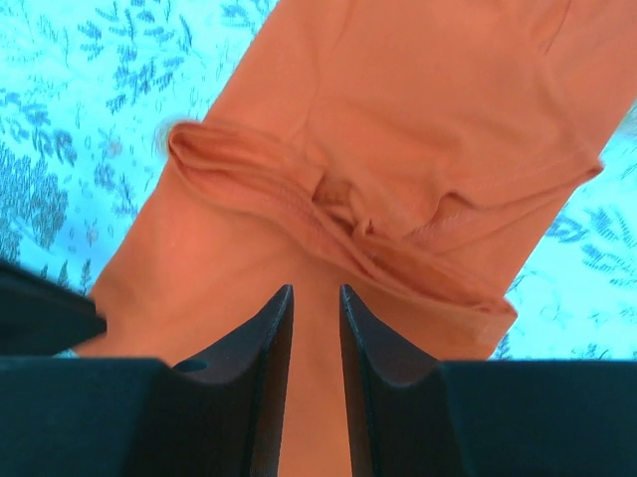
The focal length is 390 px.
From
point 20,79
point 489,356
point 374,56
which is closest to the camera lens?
point 489,356

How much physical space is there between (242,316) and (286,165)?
98 mm

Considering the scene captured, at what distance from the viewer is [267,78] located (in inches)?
10.02

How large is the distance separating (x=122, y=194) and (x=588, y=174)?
301mm

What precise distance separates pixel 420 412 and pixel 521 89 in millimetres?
239

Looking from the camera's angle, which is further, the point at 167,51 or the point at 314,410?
the point at 167,51

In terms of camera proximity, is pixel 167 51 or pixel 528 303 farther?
pixel 167 51

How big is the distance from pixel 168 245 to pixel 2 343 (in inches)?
4.10

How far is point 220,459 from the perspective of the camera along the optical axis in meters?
0.059

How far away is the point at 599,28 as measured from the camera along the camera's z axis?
228 millimetres

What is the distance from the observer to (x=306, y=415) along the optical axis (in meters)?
0.236

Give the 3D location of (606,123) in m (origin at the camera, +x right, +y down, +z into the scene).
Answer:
(0.166, -0.069, 0.223)

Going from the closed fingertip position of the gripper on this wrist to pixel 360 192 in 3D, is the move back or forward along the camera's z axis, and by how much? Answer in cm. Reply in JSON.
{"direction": "forward", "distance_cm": 7.5}

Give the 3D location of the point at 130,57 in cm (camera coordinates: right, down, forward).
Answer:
(-14.1, -14.0, 29.0)

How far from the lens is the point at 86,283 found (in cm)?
28.3

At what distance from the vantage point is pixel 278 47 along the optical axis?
254mm

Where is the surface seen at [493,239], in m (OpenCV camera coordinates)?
(0.100, -0.002, 0.225)

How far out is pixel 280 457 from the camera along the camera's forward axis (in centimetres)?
23.8

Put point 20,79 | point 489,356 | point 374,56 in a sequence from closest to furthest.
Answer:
point 489,356
point 374,56
point 20,79

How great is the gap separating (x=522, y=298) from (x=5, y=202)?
0.377 m

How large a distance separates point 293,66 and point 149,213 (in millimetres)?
135

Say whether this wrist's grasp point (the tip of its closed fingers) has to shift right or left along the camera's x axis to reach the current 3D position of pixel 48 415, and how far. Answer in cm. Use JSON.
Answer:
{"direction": "left", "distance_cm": 2.0}

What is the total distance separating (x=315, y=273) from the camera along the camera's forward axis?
0.776 ft

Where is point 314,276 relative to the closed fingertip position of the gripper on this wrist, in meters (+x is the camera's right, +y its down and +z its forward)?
(-0.002, 0.001, 0.088)

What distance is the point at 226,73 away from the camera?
274 mm

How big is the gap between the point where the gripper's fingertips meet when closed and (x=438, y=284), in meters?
0.096
